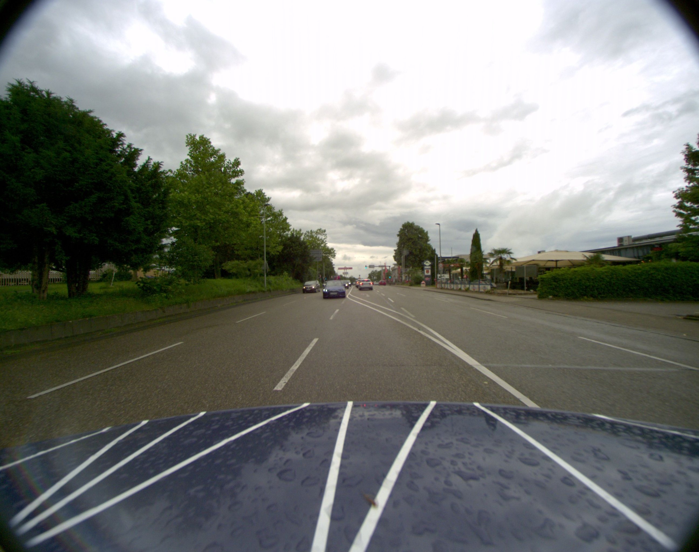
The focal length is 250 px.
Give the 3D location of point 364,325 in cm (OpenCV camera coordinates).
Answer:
(50, 167, 883)

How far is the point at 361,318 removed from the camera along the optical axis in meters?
10.3

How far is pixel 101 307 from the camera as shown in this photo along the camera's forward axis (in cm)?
948

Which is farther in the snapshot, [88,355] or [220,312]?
[220,312]

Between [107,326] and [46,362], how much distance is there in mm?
2907

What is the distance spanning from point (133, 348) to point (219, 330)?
2.38 meters

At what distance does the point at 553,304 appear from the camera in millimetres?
13699

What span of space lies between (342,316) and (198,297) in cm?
889

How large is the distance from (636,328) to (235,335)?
43.5 feet

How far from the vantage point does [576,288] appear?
47.6ft

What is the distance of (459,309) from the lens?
1277 centimetres

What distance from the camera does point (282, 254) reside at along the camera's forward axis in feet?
123

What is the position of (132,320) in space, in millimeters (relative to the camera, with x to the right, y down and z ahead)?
(-8366, 1600, 9399)

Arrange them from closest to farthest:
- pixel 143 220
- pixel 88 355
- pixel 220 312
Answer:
pixel 88 355 → pixel 143 220 → pixel 220 312

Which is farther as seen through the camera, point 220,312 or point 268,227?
point 268,227

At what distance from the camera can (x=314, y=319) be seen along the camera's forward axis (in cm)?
1019

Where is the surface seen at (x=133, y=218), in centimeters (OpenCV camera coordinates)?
(-821, -229, 928)

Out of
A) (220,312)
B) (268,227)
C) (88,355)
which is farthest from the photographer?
(268,227)

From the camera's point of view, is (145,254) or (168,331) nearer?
(168,331)

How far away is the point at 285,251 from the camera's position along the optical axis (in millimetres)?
36507

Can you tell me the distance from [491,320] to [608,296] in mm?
10928

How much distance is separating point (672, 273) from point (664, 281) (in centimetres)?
64

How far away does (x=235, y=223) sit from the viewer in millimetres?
18783
